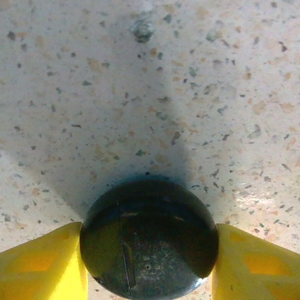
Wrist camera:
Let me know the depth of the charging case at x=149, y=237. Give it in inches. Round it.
Looks like 3 inches.
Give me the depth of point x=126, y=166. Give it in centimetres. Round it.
I'd estimate 9 centimetres.
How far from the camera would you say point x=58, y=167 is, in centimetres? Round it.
It's 9 centimetres away.
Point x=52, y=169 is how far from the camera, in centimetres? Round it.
Roughly 9 centimetres from the viewpoint.
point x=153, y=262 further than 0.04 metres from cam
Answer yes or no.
Yes
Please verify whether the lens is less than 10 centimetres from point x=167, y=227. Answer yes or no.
Yes
